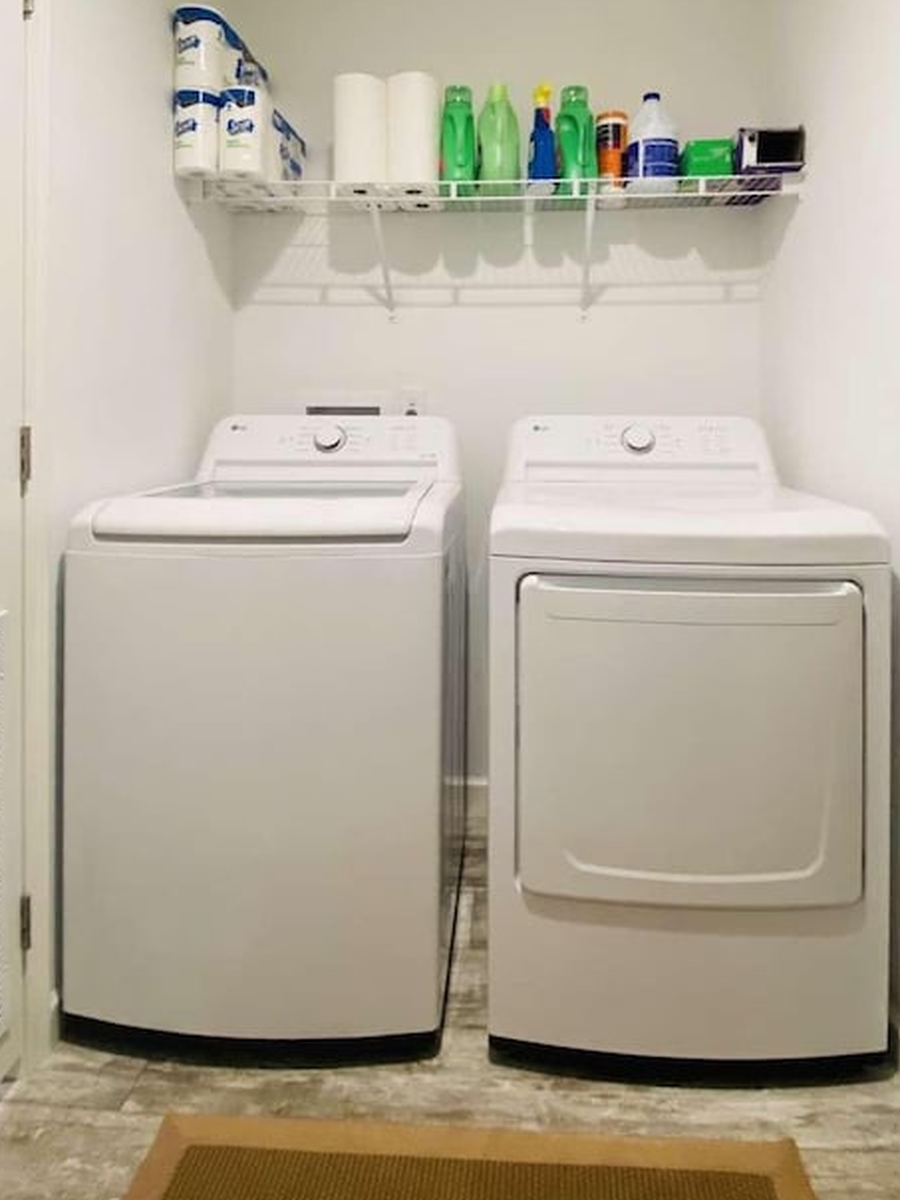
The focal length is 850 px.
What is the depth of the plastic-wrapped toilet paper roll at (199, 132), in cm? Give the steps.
Opposite edges: (195, 89), (195, 176)
Real size ~ 19.0 cm
Size in pixels = 176 - 89 = 87 px
Distance from the camera = focal length * real size / size in pixels = 850 * 19.0 / 87 = 185.6 cm
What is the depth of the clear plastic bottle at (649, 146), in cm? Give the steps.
Opposite edges: (653, 91), (653, 190)
Real size ~ 23.4 cm
Size in pixels = 190 - 91 = 99 px
Distance from the camera = focal length * real size / size in pixels = 850 * 23.4 / 99 = 200.9 cm
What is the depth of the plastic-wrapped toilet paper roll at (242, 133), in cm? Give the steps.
Opposite edges: (245, 85), (244, 177)
Real size ~ 20.3 cm
Size in pixels = sqrt((245 - 244)**2 + (177 - 85)**2) = 92 px
Distance from the camera = focal length * real size / size in pixels = 850 * 20.3 / 92 = 187.6 cm
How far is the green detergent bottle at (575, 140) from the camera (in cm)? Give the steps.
Opposite edges: (570, 85), (580, 196)
Real size ~ 26.8 cm
Size in pixels = sqrt((580 - 570)**2 + (196 - 85)**2) = 111 px
Distance from the camera = focal length * real size / size in pixels = 850 * 26.8 / 111 = 205.2 cm
